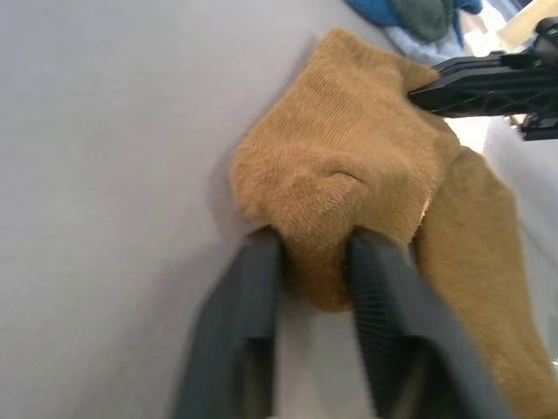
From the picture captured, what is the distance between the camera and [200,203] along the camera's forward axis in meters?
0.095

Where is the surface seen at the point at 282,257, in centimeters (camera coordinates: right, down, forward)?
(0.1, 1.2, 8.6)

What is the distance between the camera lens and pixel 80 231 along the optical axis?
0.079m

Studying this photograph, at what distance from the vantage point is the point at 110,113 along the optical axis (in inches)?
3.79

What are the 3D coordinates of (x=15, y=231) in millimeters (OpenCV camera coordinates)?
(-56, 4, 72)

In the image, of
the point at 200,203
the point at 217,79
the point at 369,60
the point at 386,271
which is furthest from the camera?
the point at 369,60

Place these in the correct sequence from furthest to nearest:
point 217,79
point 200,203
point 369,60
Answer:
point 369,60
point 217,79
point 200,203

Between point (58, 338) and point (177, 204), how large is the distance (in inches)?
1.59

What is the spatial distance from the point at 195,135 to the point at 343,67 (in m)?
0.091

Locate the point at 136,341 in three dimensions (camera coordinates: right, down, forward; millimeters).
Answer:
(-31, 28, 74)

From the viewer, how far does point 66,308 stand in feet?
0.233

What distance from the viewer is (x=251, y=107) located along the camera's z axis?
0.123 meters

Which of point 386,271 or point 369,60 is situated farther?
point 369,60

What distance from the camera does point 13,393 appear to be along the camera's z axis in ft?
0.201

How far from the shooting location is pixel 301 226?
0.087m

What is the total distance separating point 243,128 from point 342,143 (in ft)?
0.124

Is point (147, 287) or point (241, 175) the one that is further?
point (241, 175)

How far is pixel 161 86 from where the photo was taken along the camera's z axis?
0.357 feet

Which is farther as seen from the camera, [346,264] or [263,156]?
[263,156]

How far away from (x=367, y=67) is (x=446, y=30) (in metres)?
0.131

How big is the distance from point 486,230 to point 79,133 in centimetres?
17.3

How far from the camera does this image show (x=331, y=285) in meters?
0.088

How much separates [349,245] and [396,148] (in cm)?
8.6
